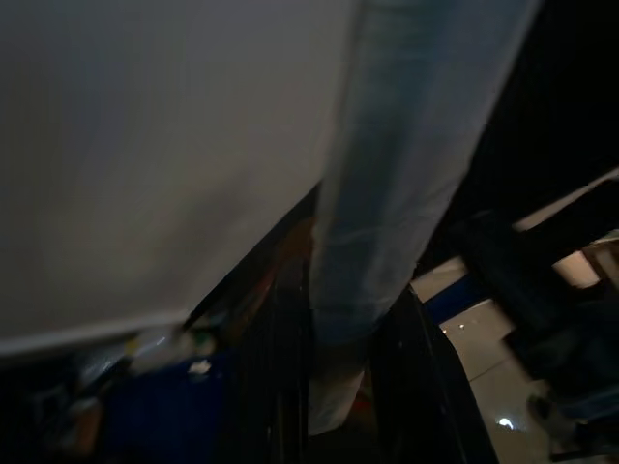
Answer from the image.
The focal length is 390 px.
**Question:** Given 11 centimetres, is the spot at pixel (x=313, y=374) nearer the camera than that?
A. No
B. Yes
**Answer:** B.

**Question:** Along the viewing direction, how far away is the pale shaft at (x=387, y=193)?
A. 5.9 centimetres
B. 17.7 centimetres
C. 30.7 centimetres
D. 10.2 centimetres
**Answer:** A.

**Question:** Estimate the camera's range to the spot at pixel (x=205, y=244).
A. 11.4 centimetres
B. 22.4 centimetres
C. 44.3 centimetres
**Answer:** C.

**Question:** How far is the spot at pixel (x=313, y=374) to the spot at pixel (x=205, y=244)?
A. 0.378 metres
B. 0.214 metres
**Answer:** A.

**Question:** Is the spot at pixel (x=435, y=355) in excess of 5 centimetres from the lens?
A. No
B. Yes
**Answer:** B.

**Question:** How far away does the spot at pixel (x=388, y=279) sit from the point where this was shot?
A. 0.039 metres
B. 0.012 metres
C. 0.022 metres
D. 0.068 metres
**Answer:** D.

